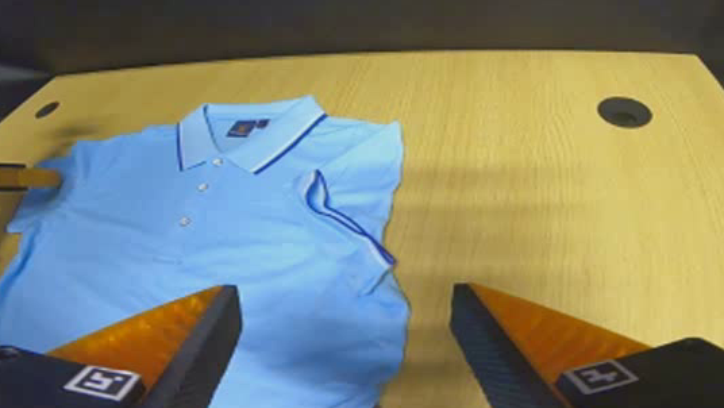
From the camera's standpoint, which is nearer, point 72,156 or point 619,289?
point 619,289

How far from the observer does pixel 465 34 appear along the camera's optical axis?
0.468 meters

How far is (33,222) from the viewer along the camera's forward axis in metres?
0.377

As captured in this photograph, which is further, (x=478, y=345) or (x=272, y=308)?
(x=272, y=308)

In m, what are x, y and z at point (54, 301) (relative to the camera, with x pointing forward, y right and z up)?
(0.303, -0.298, -0.127)

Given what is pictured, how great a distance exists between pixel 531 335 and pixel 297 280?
9.06 inches

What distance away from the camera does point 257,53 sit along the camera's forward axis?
0.538m

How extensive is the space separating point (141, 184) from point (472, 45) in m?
0.453

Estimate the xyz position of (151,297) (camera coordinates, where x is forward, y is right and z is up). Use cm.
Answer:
(31.2, -17.8, -10.0)

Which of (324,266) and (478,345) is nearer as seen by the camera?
(478,345)

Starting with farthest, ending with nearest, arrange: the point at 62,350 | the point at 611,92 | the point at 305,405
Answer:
the point at 611,92, the point at 305,405, the point at 62,350

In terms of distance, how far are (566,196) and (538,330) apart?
0.255m

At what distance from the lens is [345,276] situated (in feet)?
1.021

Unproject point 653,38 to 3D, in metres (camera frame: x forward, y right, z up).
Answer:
(0.410, 0.422, 0.239)

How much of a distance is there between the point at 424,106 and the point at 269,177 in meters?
0.188

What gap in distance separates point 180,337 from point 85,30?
2.110 ft

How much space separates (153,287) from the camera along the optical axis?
320mm

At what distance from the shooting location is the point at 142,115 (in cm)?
49.8

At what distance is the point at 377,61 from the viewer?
0.506m

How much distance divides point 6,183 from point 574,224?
0.582m

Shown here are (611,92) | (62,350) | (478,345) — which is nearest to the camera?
(62,350)

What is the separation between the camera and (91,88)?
581 millimetres

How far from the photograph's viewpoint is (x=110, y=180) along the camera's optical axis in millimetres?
416
